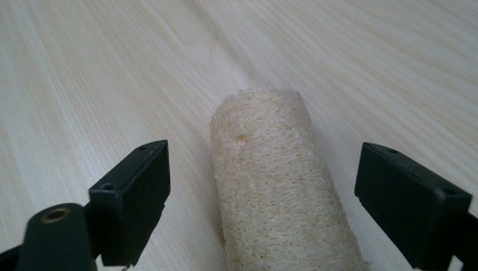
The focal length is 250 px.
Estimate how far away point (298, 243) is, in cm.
7.6
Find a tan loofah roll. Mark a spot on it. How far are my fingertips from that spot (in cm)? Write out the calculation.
Where the fingertips would meet: pixel (257, 154), depth ≈ 11.2 cm
Tan loofah roll: pixel (288, 234), depth ≈ 7.8 cm
Ahead = object depth - fingertip depth = 7.8 - 11.2 = -3.4 cm
Right of the fingertips ≈ 0.7 cm
Down from the fingertips ≈ 2.3 cm
Straight-line distance = √(ahead² + right² + down²) = √((-3.4)² + 0.7² + 2.3²) = 4.2 cm
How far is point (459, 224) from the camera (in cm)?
6.1
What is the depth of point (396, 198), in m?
0.075
